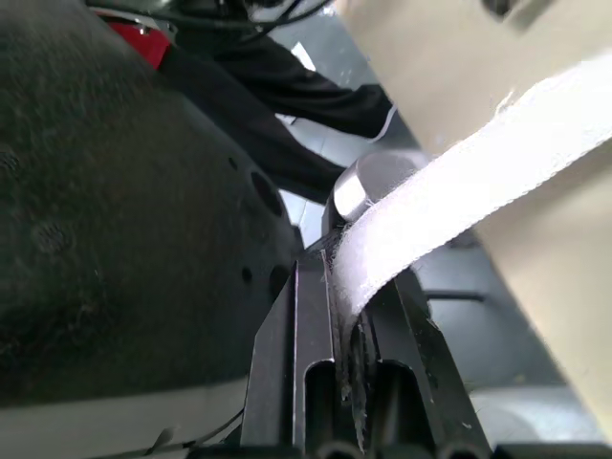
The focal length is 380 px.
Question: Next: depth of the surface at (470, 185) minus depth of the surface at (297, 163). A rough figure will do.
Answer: -86 cm.

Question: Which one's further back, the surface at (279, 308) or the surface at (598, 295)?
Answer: The surface at (598, 295).

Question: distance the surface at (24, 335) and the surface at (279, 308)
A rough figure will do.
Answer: 6 cm.

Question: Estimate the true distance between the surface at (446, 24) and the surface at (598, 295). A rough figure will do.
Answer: 16 cm.

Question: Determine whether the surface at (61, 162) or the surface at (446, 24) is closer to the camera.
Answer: The surface at (61, 162).

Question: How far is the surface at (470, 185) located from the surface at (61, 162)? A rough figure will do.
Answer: 12 cm.

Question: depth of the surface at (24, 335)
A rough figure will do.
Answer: 9 cm.

